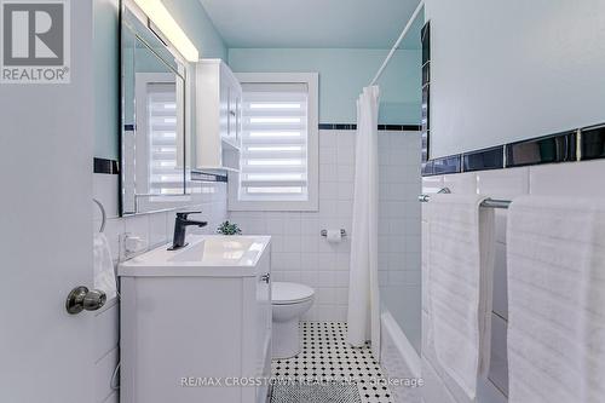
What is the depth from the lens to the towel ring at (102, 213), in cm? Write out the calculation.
Edge pixels: (96, 198), (103, 232)
Physical size parallel to the image plane: about 10.9 cm
Size in the image = sqrt((103 - 96)^2 + (232 - 198)^2) = 35 px
Focal length: about 350 px
Distance from the camera = focal length * physical size / size in the image = 350 * 10.9 / 35 = 109.0 cm
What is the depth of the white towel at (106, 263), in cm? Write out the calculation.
Edge pixels: (107, 237), (107, 302)
Physical size parallel to the image plane: about 19.8 cm
Size in the image = 302 - 237 = 65 px
Distance from the camera = focal length * physical size / size in the image = 350 * 19.8 / 65 = 106.6 cm
